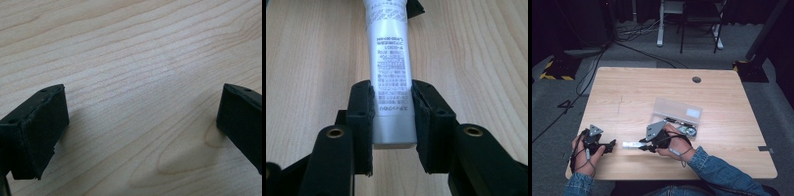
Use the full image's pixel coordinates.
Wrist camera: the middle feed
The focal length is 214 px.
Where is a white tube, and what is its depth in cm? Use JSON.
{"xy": [388, 58], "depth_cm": 9.0}
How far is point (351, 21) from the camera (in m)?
0.204
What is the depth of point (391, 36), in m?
0.091
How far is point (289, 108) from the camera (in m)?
0.158
